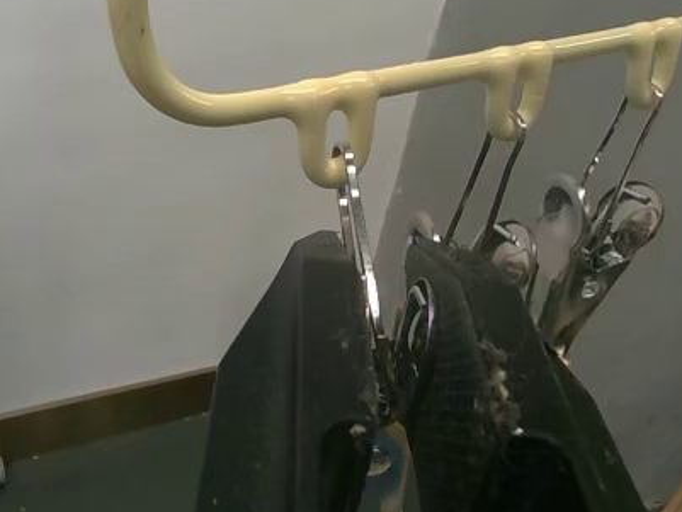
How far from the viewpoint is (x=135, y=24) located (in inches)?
3.38

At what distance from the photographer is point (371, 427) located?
0.213ft

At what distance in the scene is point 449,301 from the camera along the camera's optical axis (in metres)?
0.079

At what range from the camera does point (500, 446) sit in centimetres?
6.4

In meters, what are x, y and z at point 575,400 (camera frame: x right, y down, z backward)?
(0.024, 0.015, -0.069)

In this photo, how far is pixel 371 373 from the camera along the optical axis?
68mm

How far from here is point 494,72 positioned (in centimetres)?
13.8

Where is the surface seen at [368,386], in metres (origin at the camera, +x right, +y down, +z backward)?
(0.003, 0.013, -0.067)

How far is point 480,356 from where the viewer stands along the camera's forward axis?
2.77 inches

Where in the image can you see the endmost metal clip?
(351, 221)

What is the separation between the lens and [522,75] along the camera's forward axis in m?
0.145
